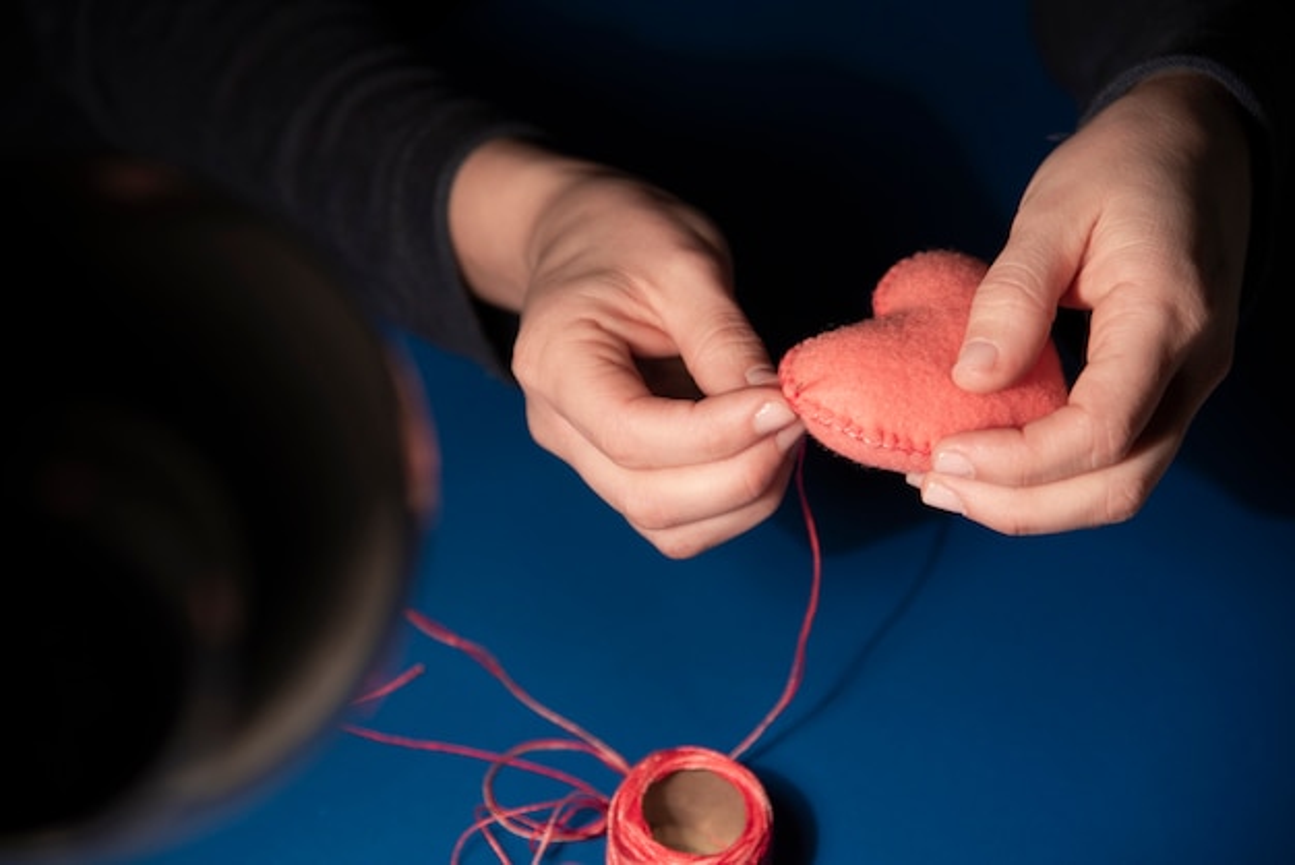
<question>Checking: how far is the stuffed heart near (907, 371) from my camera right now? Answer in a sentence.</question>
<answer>Looking through the camera, the stuffed heart near (907, 371) is about 53.2cm away.</answer>
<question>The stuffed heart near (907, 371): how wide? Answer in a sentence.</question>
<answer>The stuffed heart near (907, 371) has a width of 7.3cm.</answer>
